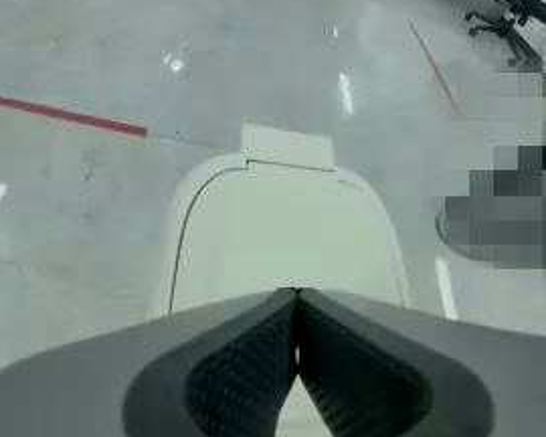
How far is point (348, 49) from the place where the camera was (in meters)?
1.159

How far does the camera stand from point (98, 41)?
847 mm

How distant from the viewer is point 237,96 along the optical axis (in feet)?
2.869

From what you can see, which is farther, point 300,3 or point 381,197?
point 300,3

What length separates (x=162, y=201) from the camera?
0.679 m

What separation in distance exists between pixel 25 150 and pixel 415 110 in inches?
50.34

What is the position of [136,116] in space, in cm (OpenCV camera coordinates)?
(-37.4, -26.3, 75.7)

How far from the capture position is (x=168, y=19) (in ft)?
3.212

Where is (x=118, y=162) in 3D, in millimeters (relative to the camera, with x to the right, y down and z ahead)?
(-374, -122, 689)

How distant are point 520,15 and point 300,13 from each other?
70.59 inches

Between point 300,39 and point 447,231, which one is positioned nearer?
point 447,231

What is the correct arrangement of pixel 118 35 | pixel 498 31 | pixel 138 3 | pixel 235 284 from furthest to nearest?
pixel 498 31
pixel 138 3
pixel 118 35
pixel 235 284

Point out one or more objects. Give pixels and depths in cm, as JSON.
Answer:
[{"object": "lid", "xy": [286, 235], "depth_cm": 26.1}]

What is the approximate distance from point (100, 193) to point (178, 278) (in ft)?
1.771

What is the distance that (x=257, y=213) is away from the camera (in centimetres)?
26.3

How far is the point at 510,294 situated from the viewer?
779 mm

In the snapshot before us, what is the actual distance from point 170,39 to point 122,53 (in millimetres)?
186

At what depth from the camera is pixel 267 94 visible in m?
0.908
